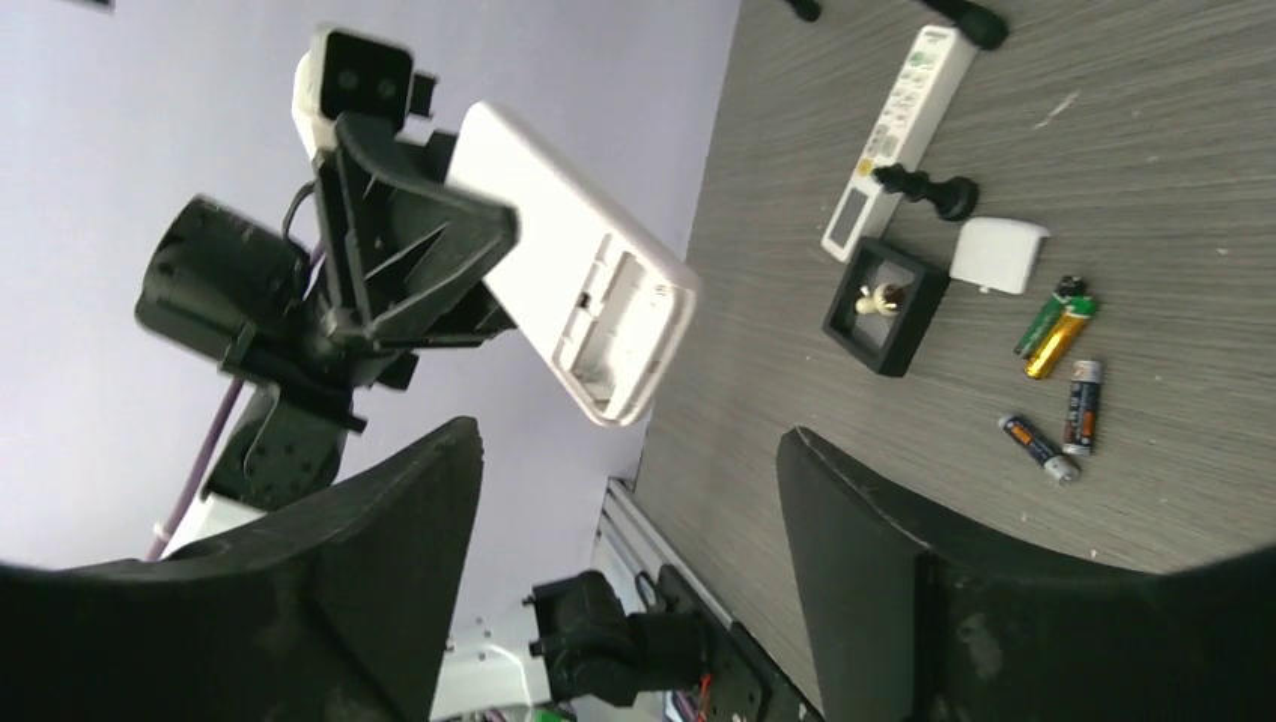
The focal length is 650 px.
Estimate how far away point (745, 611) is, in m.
0.51
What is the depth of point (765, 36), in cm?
63.5
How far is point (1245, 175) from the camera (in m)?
0.24
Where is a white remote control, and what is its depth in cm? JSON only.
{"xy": [941, 53], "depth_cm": 37.9}
